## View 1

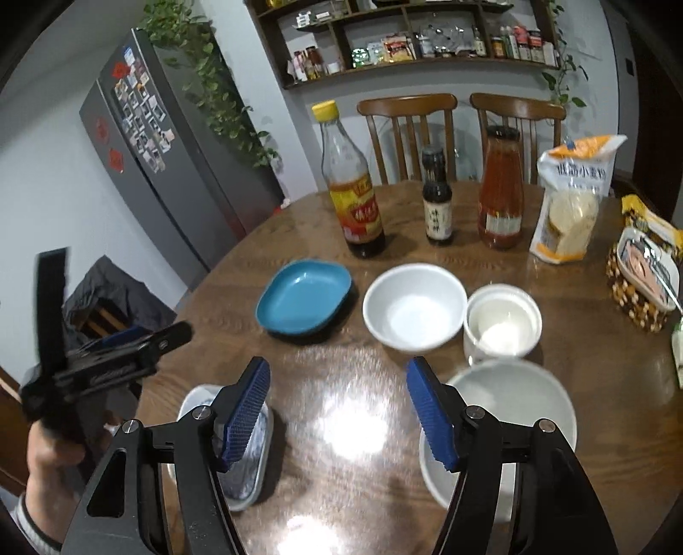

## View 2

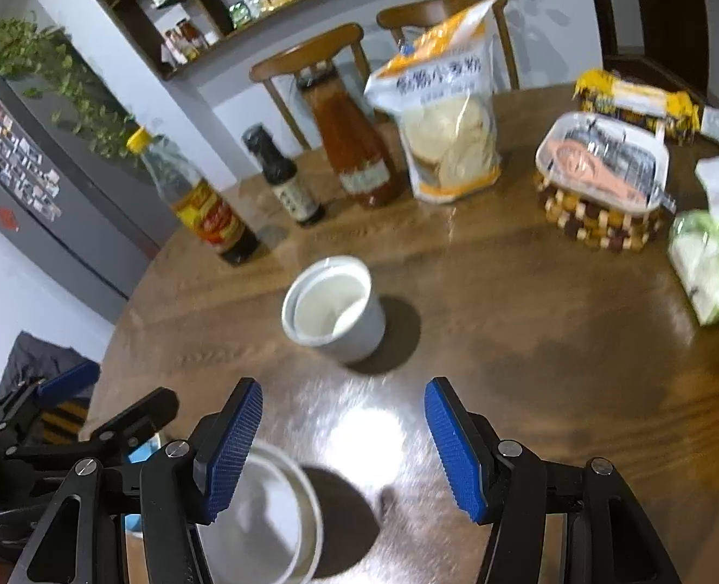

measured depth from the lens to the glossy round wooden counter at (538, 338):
25.4 cm
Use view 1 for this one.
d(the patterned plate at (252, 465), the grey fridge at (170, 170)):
127.7 cm
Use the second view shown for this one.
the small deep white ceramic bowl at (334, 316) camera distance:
34.1 cm
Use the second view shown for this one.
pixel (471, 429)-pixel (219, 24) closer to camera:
pixel (471, 429)
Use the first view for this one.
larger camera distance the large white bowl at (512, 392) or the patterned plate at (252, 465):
the patterned plate
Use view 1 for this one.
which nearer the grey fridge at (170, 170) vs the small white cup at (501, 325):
the small white cup
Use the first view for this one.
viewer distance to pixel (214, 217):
115.9 cm
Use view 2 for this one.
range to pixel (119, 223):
105.1 cm
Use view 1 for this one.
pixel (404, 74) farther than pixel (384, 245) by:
45.9 cm
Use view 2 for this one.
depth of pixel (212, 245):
44.3 cm
